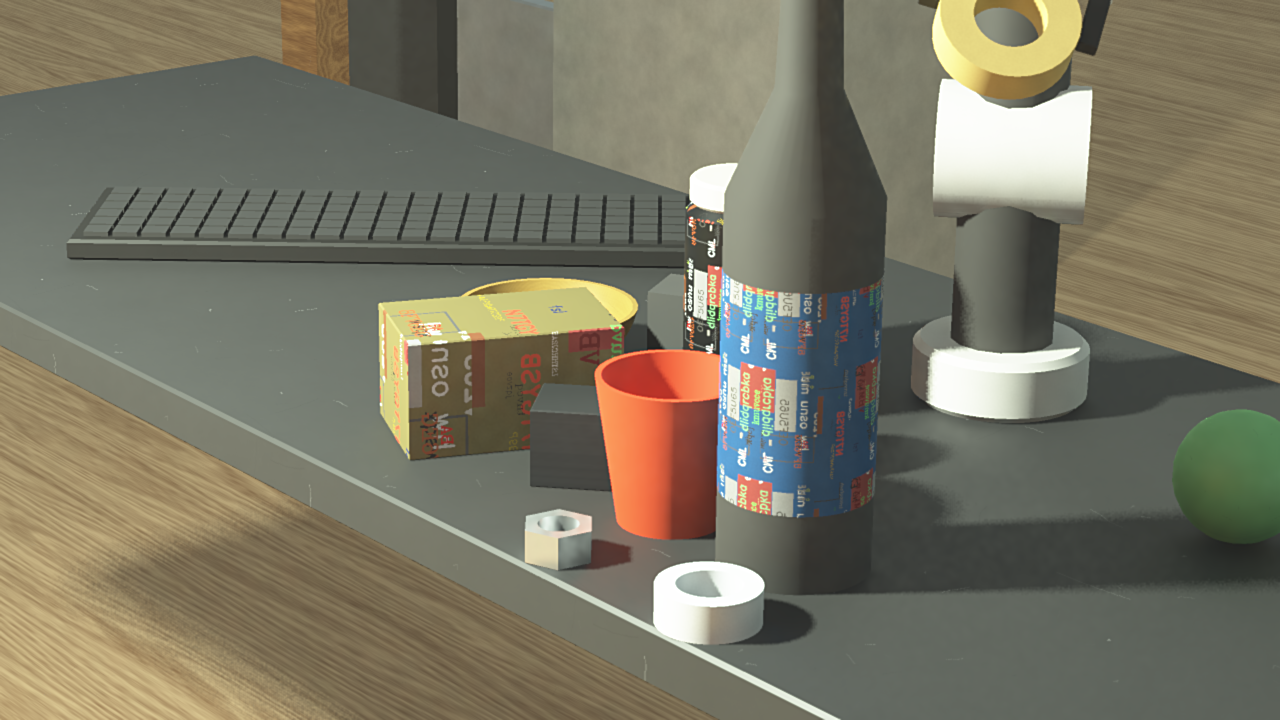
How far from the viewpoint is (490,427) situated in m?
1.459

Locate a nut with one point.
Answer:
(558, 539)

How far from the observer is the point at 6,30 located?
574.2cm

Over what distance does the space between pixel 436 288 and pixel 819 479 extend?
1.709 ft

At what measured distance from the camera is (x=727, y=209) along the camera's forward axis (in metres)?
1.260

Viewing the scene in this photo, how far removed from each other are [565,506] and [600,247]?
1.362 ft

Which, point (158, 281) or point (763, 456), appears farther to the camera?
point (158, 281)

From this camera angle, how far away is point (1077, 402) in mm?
1533

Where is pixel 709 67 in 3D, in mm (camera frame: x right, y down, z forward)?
(94, -394, 3671)

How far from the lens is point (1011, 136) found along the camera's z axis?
1.478 m

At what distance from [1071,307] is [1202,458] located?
2736 mm

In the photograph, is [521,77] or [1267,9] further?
[1267,9]

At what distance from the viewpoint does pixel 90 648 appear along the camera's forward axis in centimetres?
288.7

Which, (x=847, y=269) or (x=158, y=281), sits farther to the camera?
(x=158, y=281)

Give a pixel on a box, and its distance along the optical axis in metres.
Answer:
(485, 365), 1.447 metres

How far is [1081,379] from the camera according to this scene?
60.30 inches

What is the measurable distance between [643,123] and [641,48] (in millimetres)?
106

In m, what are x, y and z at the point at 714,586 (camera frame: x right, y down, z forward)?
(0.035, 0.106, 1.275)

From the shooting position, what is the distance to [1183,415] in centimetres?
153.4
